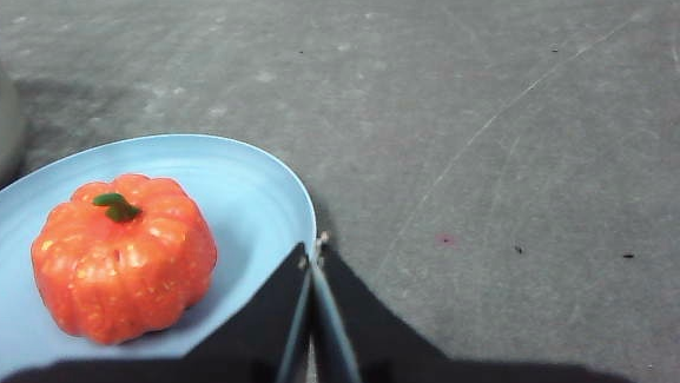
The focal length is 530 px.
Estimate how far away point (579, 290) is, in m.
0.26
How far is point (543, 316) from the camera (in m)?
0.25
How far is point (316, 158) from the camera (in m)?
0.36
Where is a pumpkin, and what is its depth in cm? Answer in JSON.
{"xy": [123, 255], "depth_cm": 22.5}
